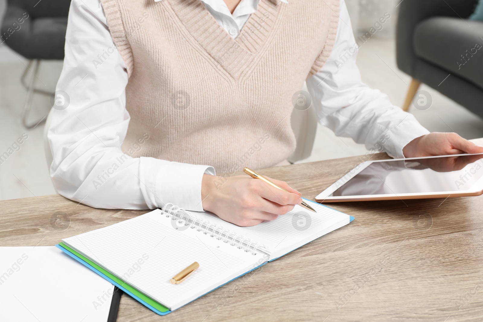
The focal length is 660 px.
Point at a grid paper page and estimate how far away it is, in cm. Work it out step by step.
Location: (163, 258)
Edges: (64, 239), (257, 265)
Size in pixels = sqrt((257 - 64)^2 + (265 - 239)^2) = 195 px
Physical size ≈ 18.0 cm
Depth = focal length * physical size / size in pixels = 660 * 18.0 / 195 = 60.9 cm
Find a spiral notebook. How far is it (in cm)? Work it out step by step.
Location: (190, 243)
Edges: (60, 247), (352, 218)
Size in pixels = sqrt((352 - 60)^2 + (247 - 218)^2) = 293 px
Physical size ≈ 27.7 cm
Depth = focal length * physical size / size in pixels = 660 * 27.7 / 293 = 62.4 cm
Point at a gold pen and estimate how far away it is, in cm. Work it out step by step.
Location: (273, 185)
Edges: (244, 168), (316, 212)
Size in pixels = sqrt((316 - 244)^2 + (212 - 168)^2) = 84 px
Physical size ≈ 8.9 cm
Depth = focal length * physical size / size in pixels = 660 * 8.9 / 84 = 69.9 cm
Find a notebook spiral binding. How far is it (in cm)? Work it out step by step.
Location: (214, 230)
Edges: (162, 207), (269, 254)
Size in pixels = sqrt((269 - 162)^2 + (254 - 207)^2) = 117 px
Physical size ≈ 11.6 cm
Depth = focal length * physical size / size in pixels = 660 * 11.6 / 117 = 65.4 cm
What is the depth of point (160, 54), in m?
0.794
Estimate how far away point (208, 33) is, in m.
0.830
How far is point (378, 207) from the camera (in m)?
0.722
